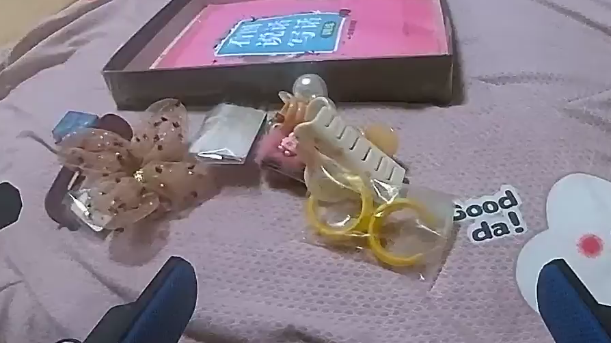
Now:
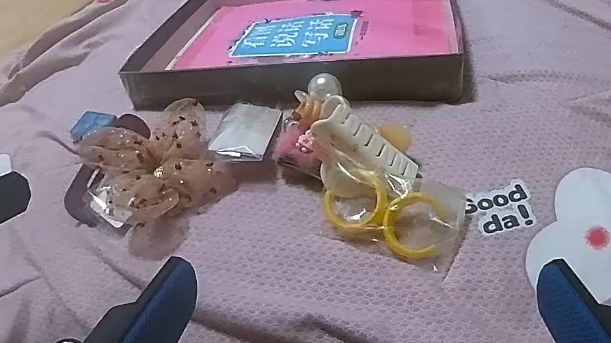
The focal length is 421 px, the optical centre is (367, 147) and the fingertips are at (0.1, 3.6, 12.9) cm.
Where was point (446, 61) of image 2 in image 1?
[435, 61]
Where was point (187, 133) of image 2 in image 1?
[169, 135]
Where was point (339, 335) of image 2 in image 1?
out of view
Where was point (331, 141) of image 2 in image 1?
[315, 145]
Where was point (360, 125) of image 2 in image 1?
[345, 127]
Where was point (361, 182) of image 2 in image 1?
[346, 186]
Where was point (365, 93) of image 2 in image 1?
[352, 94]
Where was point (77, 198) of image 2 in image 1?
[58, 200]
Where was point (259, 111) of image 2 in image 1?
[242, 111]
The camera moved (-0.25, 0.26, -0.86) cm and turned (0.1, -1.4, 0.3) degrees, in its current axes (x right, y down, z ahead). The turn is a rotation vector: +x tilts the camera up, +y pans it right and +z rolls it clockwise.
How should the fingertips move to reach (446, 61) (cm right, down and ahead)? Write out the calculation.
Same point in image 1: (435, 61)
Lens distortion: small
Without the rotation = (435, 61) rotated by (-0.1, 1.4, -0.3) degrees = (445, 61)
Shift in x = 445 - 446 = -1 px, too small to triangulate
Depth by eye ≈ 30.1 cm
Right of the camera ≈ 5.8 cm
Down from the camera ≈ -6.3 cm
Offset = (right, down, depth) - fingertips = (5.8, -6.3, 30.1) - (0.1, 3.6, 12.9) = (5.7, -9.9, 17.2) cm
If I closed now, would that point be between the fingertips? no
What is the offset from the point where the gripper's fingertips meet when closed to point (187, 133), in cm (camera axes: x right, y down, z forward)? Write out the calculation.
Same point in image 1: (169, 135)
Lens distortion: too large to triangulate
Depth by eye ≈ 27.7 cm
Right of the camera ≈ -12.7 cm
Down from the camera ≈ -1.0 cm
Offset = (right, down, depth) - fingertips = (-12.7, -1.0, 27.7) - (0.1, 3.6, 12.9) = (-12.8, -4.6, 14.8) cm
If I closed now, would that point be between the fingertips? no
